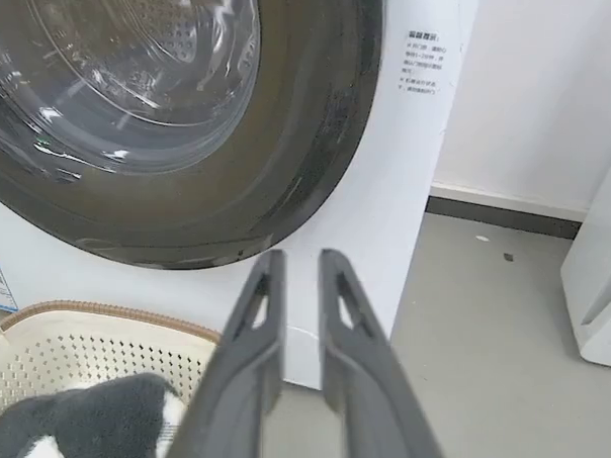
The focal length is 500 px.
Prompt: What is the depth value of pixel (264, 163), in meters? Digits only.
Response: 0.422

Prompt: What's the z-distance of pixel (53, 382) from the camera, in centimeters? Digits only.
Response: 61.9

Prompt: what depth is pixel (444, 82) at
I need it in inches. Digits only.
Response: 15.1

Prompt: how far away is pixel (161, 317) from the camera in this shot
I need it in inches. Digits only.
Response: 22.4

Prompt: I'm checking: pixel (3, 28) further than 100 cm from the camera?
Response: no

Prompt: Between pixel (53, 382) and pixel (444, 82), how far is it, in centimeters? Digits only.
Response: 57.9

